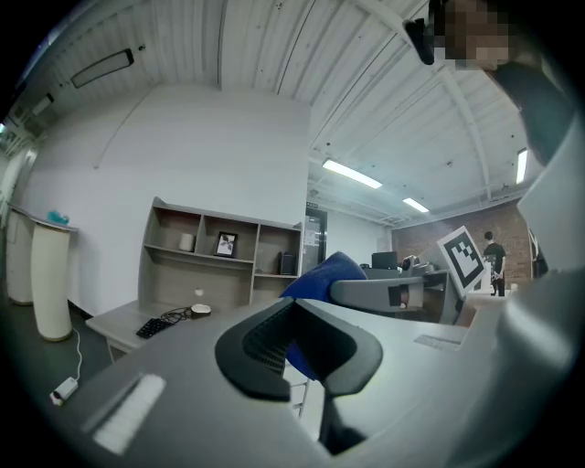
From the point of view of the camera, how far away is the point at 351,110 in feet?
4.480

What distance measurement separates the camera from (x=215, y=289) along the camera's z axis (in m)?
0.730

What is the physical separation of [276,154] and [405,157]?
2.464m

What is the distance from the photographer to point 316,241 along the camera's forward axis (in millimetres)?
3746

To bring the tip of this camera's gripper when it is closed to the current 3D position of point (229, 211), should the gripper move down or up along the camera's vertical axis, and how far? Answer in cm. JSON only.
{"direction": "up", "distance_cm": 19.4}

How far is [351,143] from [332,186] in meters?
1.327

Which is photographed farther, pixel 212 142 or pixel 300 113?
pixel 300 113

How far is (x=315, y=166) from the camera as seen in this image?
2580 mm

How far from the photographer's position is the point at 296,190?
3.490ft

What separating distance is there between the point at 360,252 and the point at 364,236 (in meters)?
0.649

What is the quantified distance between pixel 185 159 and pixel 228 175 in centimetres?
38.0

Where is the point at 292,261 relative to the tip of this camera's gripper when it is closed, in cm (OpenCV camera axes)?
(-0.1, 12.4, 71.9)

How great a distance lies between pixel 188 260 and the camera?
687 mm

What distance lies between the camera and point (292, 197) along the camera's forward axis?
1.038 m

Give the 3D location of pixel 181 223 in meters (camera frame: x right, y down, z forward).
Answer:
(-0.680, -0.058, 0.716)

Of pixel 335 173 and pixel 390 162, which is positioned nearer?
pixel 390 162

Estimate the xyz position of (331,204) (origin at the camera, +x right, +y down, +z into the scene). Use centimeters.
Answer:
(120.9, -87.6, 407.3)

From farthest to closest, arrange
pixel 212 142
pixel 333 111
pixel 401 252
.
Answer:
pixel 401 252, pixel 333 111, pixel 212 142

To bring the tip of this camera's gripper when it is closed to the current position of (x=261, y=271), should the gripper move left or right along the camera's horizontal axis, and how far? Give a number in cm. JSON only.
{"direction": "left", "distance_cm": 18.8}

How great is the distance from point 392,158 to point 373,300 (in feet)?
9.762

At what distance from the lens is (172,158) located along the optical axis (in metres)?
0.764

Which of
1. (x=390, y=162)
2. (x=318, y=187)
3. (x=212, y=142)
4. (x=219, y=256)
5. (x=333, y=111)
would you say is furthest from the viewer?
(x=318, y=187)

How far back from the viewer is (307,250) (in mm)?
3593

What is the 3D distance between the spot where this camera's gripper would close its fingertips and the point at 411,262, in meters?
0.162

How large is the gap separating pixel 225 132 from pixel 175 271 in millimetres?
1123

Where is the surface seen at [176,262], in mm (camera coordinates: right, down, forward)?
(-685, 179, 672)

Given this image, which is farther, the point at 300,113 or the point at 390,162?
the point at 390,162
